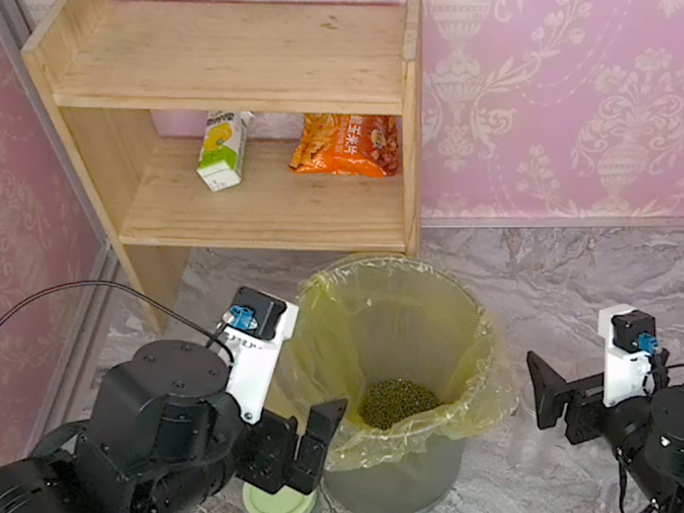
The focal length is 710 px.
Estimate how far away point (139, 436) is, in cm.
40.1
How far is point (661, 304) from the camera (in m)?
1.125
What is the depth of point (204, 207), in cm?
96.3
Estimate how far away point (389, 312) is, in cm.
86.4
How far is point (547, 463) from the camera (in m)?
0.946
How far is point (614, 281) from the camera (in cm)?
115.6
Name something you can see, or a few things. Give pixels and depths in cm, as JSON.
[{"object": "green white carton box", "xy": [220, 164], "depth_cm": 94.2}, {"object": "wooden two-tier shelf", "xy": [143, 191], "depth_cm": 97.9}]
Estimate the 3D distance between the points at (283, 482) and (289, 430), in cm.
4.9
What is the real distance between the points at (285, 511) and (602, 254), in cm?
68.6
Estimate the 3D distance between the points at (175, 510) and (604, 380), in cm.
39.9
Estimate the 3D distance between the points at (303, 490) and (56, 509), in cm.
18.7
